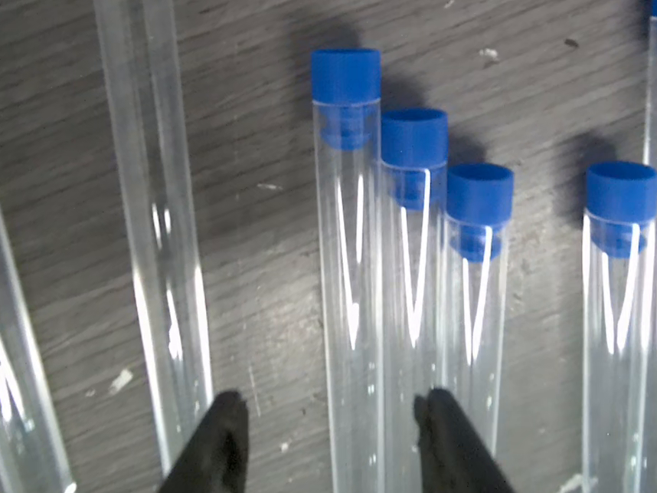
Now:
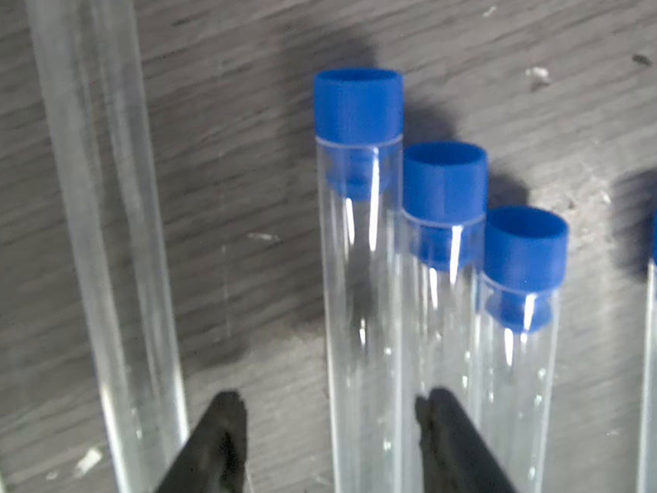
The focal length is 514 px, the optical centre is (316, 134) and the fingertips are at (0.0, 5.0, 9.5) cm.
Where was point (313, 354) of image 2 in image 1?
[310, 286]
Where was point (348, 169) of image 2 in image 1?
[338, 124]
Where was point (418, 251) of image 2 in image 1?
[394, 193]
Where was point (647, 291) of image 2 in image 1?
[583, 235]
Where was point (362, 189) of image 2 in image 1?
[349, 140]
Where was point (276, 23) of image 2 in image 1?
[280, 12]
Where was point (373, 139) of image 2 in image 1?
[357, 99]
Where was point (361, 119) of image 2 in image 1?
[348, 83]
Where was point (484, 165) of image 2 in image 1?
[445, 122]
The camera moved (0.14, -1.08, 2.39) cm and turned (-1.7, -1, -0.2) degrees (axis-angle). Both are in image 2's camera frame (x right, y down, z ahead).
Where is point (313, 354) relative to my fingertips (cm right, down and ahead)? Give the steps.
Same point in image 1: (310, 286)
Lens distortion: small
Corrected for the turn = (310, 286) rotated by (1.7, 1, 0.2) degrees = (318, 270)
Parallax in y = 270 − 354 = -84 px
Pixels from centre = 270 − 134 = 136 px
Depth = (focal length × move down − pixels from centre × move ahead) ÷ parallax = (514 × (-1.08) − 136 × 2.39) ÷ (-84) = (-555.12 − 325.04) ÷ (-84) = -880.16 ÷ (-84) = 10.5 cm
Right of the camera ≈ -0.1 cm
Down from the camera ≈ 4.2 cm
Offset = (right, down, depth) − fingertips = (-0.1, 4.2, 10.5) − (0.0, 5.0, 9.5) = (-0.1, -0.8, 1.0) cm
If I closed now, would that point be between the fingertips? maybe
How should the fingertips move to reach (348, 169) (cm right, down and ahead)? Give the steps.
Same point in image 1: (338, 124)
Lens distortion: small
Corrected for the turn = (338, 124) rotated by (1.7, 1, 0.2) degrees = (347, 109)
Parallax in y = 109 − 169 = -60 px
Pixels from centre = 109 − 134 = -25 px
Depth = (focal length × move down − pixels from centre × move ahead) ÷ parallax = (514 × (-1.08) − (-25) × 2.39) ÷ (-60) = (-555.12 − (-59.75)) ÷ (-60) = -495.37 ÷ (-60) = 8.3 cm
Right of the camera = (x − centre x) × depth ÷ focal length = (348 − 316) × 8.3 ÷ 514 = 0.5 cm
Down from the camera = (y − centre y) × depth ÷ focal length = (169 − 134) × 8.3 ÷ 514 = 0.6 cm
Offset = (right, down, depth) − fingertips = (0.5, 0.6, 8.3) − (0.0, 5.0, 9.5) = (0.5, -4.4, -1.2) cm
If I closed now, would that point be between the fingertips? no
